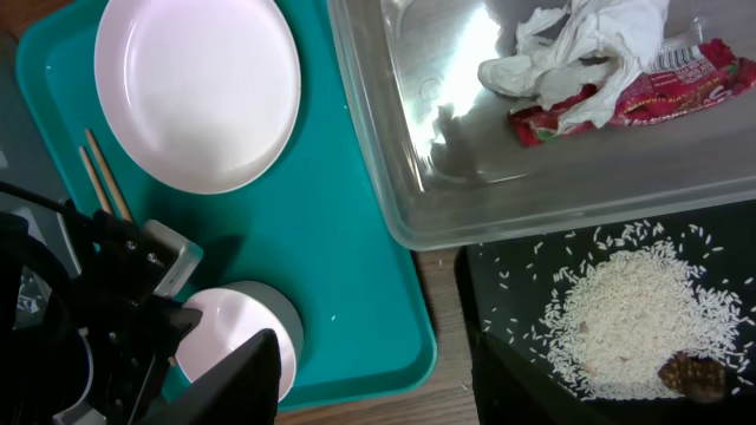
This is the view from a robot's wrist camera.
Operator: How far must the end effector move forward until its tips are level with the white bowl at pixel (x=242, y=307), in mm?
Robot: 219
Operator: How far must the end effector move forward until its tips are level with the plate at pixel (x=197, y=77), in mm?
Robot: 269
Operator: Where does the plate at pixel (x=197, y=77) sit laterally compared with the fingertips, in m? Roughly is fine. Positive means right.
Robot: -0.15
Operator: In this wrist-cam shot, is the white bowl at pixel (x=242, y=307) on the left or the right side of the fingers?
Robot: left
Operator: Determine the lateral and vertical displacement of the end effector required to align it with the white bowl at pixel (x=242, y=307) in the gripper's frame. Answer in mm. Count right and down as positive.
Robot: [-127, 163]
